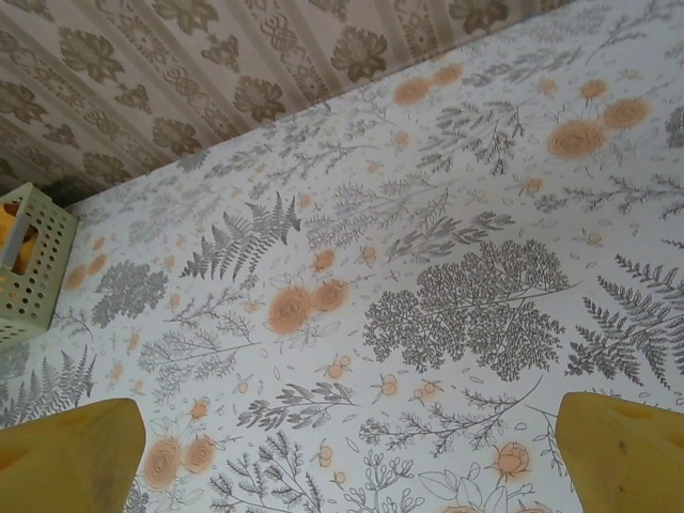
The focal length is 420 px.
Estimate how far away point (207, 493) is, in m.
0.33
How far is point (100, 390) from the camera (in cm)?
43.8
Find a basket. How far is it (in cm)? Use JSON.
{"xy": [29, 294], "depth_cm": 51.9}
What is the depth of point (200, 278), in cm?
45.4
